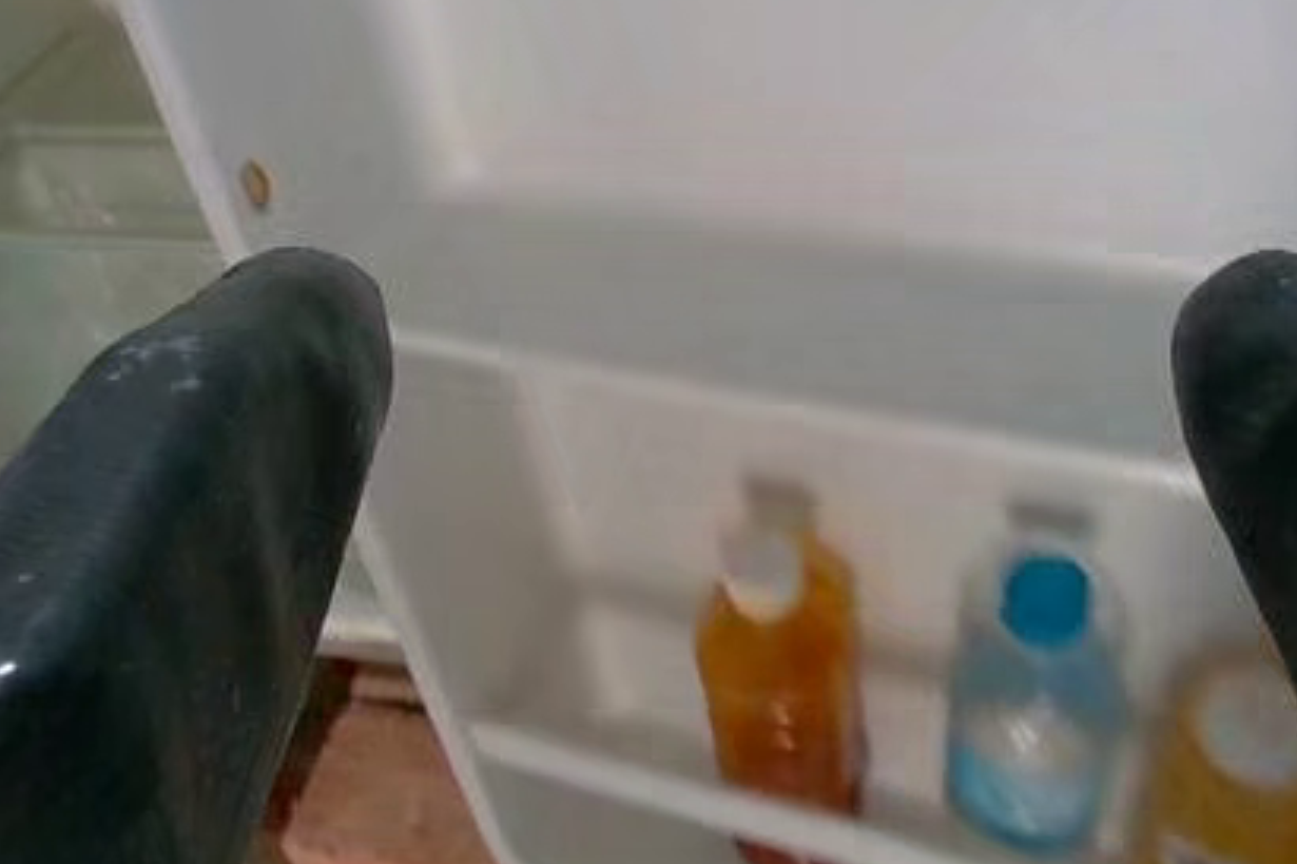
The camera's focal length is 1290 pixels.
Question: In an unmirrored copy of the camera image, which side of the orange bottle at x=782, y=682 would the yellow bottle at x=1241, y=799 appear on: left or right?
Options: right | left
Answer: right

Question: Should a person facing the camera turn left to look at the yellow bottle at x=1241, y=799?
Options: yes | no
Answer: yes

